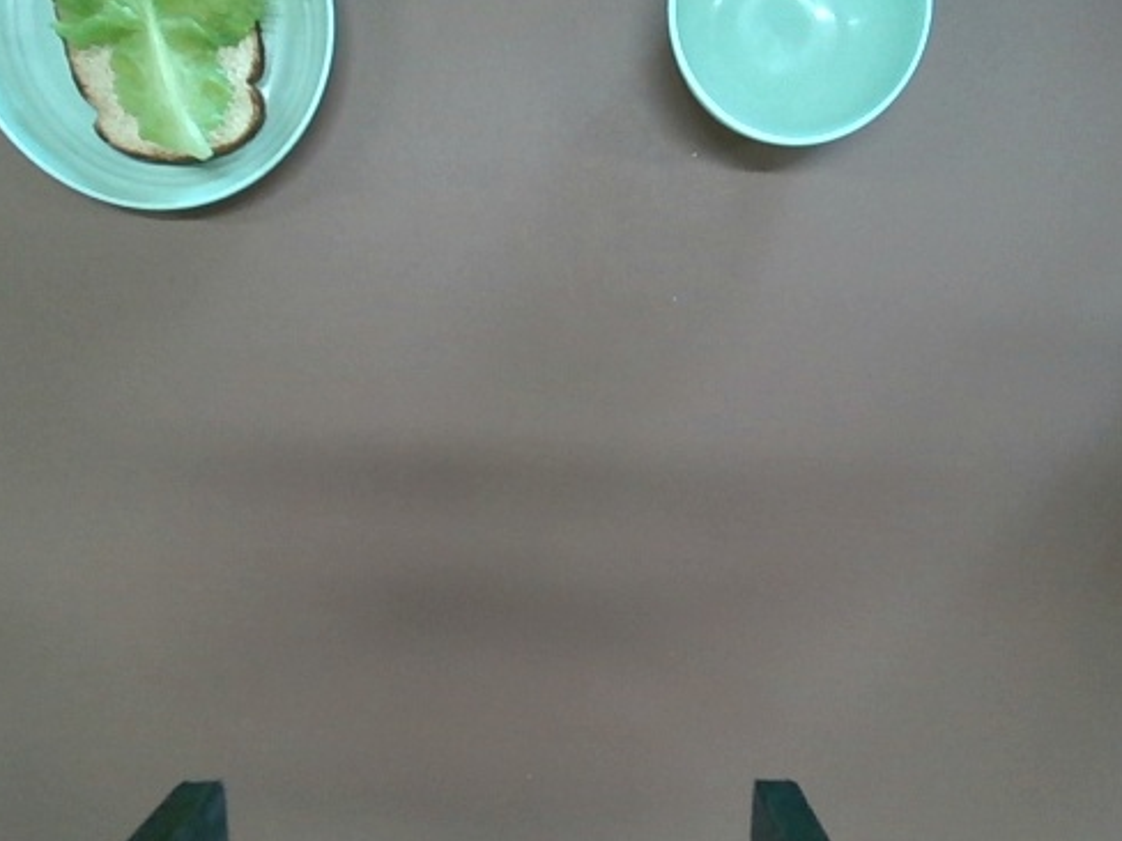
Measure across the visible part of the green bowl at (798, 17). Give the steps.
True size ≈ 13.5 cm
Edge pixels: (667, 25), (932, 25)
Size in pixels = 932 − 667 = 265 px
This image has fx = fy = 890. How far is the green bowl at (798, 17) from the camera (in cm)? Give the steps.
Depth = focal length × true size ÷ size in pixels = 890 × 13.5 ÷ 265 = 45.3 cm
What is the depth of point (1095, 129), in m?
0.511
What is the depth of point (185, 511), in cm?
54.4
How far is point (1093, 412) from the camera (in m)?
0.544
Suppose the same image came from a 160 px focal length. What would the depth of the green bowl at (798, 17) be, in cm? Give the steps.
Depth = focal length × true size ÷ size in pixels = 160 × 13.5 ÷ 265 = 8.2 cm
